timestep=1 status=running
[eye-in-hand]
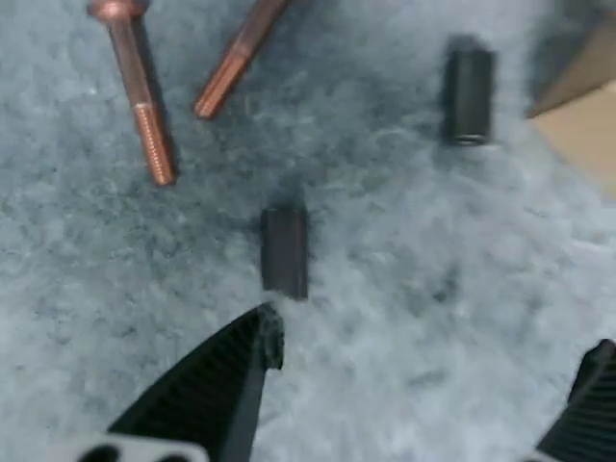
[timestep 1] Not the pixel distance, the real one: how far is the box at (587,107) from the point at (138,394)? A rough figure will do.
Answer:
19 cm
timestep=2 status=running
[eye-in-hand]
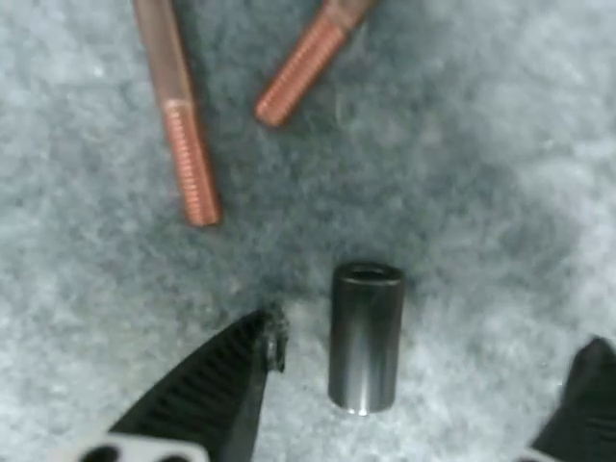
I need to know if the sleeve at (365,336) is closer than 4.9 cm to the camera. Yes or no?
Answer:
No
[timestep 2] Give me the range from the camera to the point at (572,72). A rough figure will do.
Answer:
10 cm
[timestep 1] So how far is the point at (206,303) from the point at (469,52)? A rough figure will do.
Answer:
14 cm
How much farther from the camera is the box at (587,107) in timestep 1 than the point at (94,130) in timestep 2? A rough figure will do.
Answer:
5 cm
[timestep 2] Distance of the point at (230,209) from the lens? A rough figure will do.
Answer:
11 cm
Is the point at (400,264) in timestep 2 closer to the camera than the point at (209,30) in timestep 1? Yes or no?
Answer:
Yes
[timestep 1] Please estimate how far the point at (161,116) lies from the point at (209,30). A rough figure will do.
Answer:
4 cm
